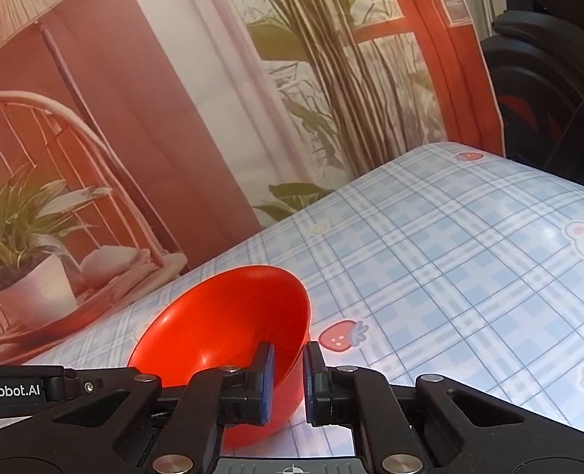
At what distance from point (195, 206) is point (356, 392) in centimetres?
44.0

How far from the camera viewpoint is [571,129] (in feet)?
1.453

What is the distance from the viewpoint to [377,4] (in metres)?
0.411

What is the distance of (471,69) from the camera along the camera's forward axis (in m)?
0.466

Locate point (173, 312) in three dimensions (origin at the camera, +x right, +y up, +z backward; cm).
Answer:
(-6.8, -4.2, -21.3)

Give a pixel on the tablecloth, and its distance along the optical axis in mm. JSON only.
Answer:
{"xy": [515, 290], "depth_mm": 199}

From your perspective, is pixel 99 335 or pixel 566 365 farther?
pixel 99 335

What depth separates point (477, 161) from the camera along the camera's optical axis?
0.331 m

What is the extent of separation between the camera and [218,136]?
0.457 m

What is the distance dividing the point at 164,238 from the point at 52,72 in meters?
0.263

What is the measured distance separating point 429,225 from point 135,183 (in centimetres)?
34.9

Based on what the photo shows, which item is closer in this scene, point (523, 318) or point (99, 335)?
point (523, 318)

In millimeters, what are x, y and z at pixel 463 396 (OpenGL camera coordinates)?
(39, -35, -76)

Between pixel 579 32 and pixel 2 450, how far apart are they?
0.624 metres

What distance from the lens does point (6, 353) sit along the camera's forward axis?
506 mm

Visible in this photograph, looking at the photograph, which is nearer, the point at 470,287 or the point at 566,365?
the point at 566,365

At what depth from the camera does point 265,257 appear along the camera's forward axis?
347mm

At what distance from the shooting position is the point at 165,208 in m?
0.485
